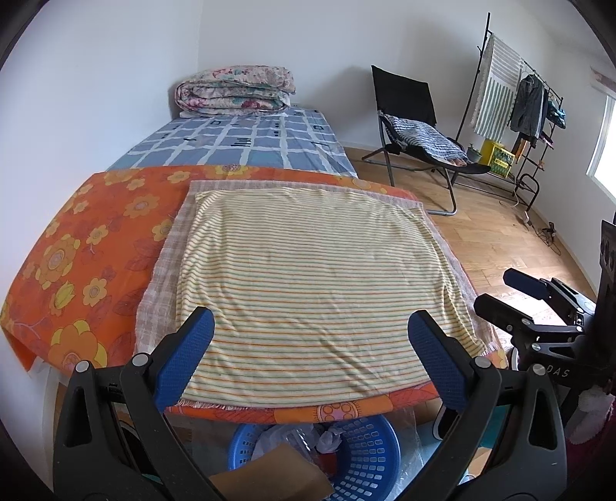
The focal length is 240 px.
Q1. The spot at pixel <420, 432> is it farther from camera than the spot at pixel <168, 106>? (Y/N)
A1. N

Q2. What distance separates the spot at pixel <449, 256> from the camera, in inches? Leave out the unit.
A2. 20.4

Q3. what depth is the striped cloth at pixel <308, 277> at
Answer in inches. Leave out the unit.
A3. 15.5

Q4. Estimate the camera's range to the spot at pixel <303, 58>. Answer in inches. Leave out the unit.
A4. 54.4

